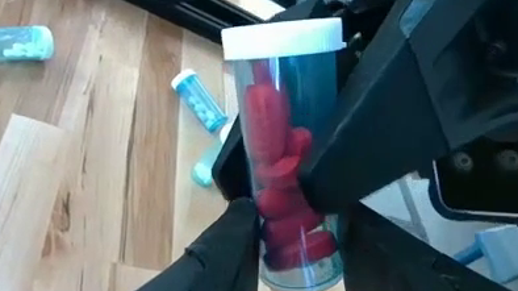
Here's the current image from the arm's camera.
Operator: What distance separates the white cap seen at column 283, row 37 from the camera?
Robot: 0.093 meters
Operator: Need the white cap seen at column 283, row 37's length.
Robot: 0.027 meters
